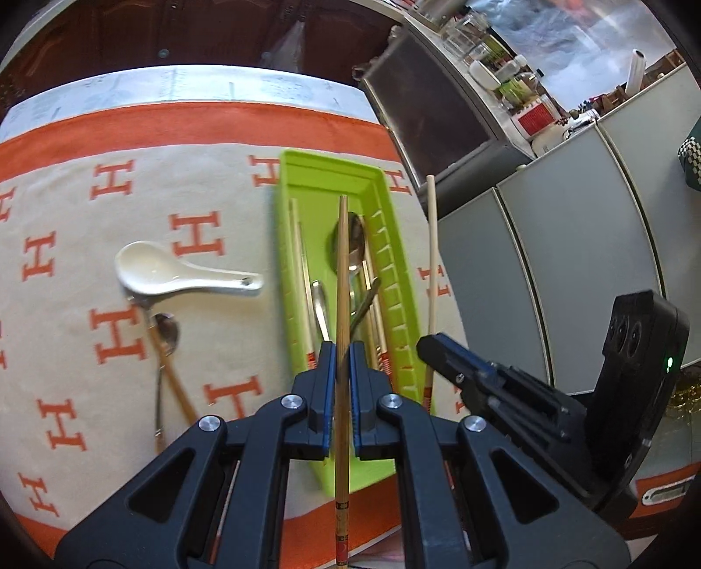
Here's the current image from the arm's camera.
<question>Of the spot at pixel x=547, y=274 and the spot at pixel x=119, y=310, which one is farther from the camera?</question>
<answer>the spot at pixel x=547, y=274</answer>
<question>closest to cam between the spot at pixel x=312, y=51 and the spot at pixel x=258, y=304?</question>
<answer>the spot at pixel x=258, y=304</answer>
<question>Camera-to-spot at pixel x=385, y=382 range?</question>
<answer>~93 mm</answer>
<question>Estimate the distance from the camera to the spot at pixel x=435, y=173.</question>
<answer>~703 mm</answer>
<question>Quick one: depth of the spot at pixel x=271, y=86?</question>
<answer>~316 mm</answer>
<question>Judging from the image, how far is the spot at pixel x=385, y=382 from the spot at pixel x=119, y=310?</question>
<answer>~205 mm</answer>
